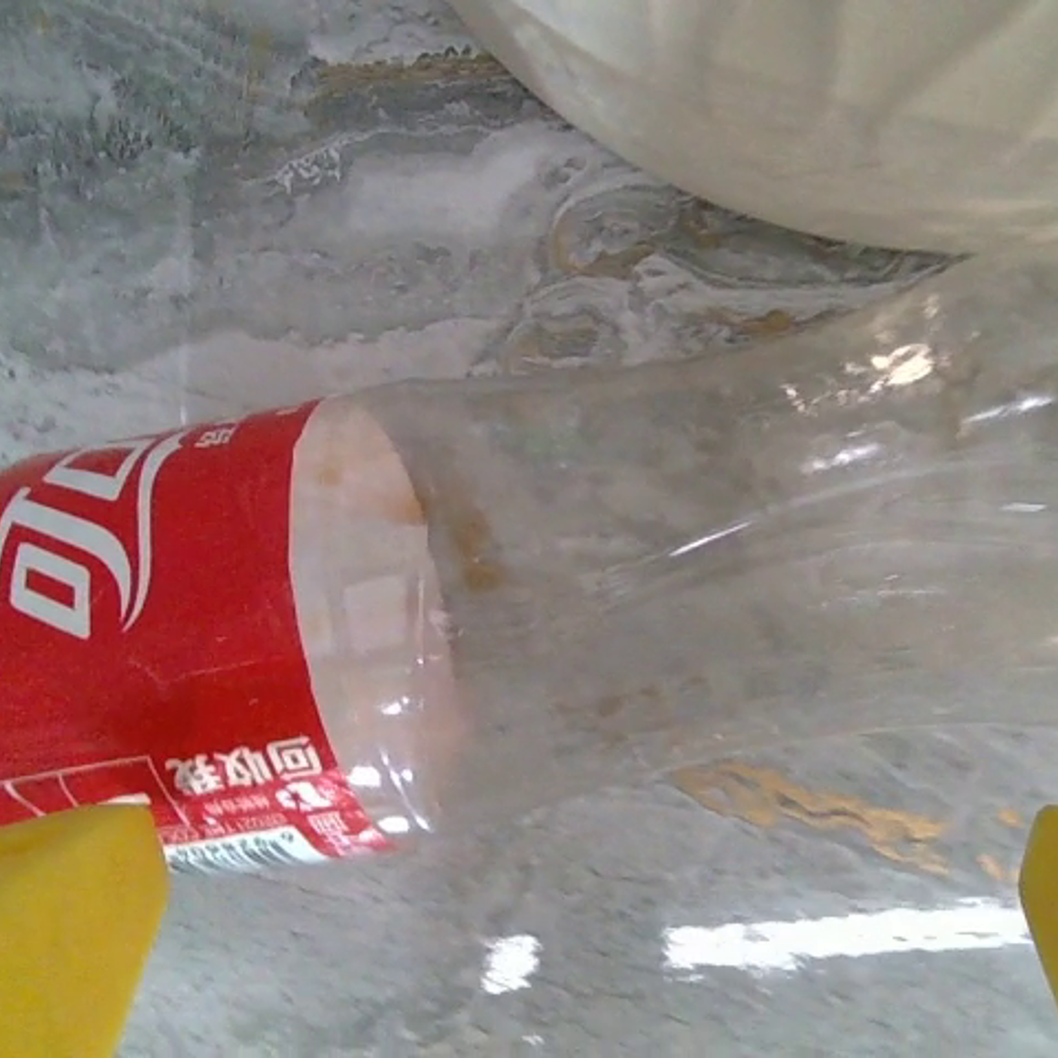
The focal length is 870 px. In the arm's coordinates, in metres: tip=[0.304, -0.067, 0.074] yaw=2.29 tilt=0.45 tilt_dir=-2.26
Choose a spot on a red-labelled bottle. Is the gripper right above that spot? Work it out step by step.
Red-labelled bottle: pixel (521, 596)
Where the gripper would land: (616, 727)
Gap right in the image ≈ -0.017 m
Gap up in the image ≈ 0.023 m
Image right, in the arm's axes = (cos(yaw), sin(yaw)) = (cos(2.29), sin(2.29)) = (-0.659, 0.752)
Image up, in the arm's axes = (-sin(yaw), cos(yaw)) = (-0.752, -0.659)
Move = gap right × image right + gap up × image up = -0.017 × (-0.659, 0.752) + 0.023 × (-0.752, -0.659) = (-0.006, -0.028) m
Goal = tip + move = (0.304, -0.067) + (-0.006, -0.028) = (0.298, -0.095) m
Length of the move = √((-0.006)² + (-0.028)²) = 0.029 m
Lined up (within 0.02 m)? 0.029 ≥ 0.02, so no
